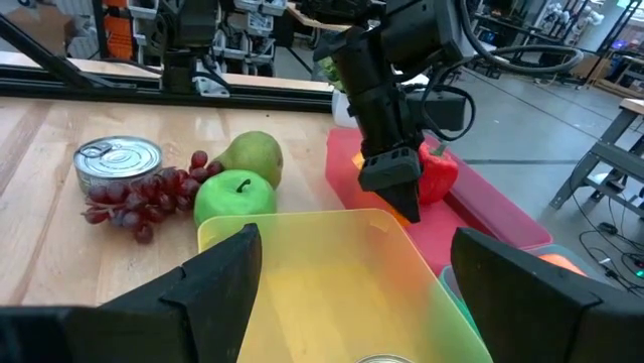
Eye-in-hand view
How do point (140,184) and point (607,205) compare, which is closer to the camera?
Point (140,184)

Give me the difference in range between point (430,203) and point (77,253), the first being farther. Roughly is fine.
7 inches

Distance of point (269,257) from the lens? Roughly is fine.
12 inches

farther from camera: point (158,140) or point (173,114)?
Point (173,114)

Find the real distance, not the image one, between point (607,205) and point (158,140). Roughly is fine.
124 inches

